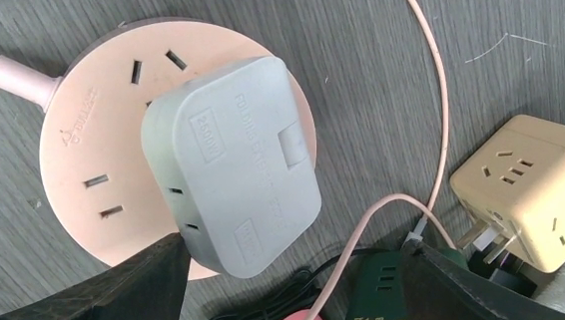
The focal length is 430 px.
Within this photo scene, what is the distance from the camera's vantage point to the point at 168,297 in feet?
0.409

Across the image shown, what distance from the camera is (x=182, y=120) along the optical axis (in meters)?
0.120

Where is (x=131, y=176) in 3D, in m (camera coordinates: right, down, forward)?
(-0.053, 0.006, 0.155)

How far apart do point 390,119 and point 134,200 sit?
0.130 meters

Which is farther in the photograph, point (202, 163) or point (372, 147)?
point (372, 147)

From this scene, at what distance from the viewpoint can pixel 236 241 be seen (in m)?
0.139

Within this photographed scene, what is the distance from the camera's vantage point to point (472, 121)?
0.238 metres

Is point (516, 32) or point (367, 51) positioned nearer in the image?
point (367, 51)

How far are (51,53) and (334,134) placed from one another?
0.122m

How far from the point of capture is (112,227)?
158 mm

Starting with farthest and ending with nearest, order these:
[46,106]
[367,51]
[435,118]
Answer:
[435,118]
[367,51]
[46,106]

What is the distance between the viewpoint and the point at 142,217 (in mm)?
160

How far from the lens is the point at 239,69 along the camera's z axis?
0.133 metres

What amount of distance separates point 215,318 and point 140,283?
0.387 feet

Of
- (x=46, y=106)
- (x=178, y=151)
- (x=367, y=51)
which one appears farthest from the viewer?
(x=367, y=51)

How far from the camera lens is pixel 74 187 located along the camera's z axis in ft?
0.492

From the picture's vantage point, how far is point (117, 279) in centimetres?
10.0

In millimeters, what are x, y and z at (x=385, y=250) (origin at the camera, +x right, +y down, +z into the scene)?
(59, 51, 239)

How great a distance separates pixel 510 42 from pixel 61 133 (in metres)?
0.219

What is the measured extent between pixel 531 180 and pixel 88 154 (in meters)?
0.193

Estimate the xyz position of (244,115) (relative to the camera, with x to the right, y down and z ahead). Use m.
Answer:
(-0.012, -0.014, 0.137)

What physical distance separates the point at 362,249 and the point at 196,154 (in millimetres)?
138

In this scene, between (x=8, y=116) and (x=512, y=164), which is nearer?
(x=8, y=116)
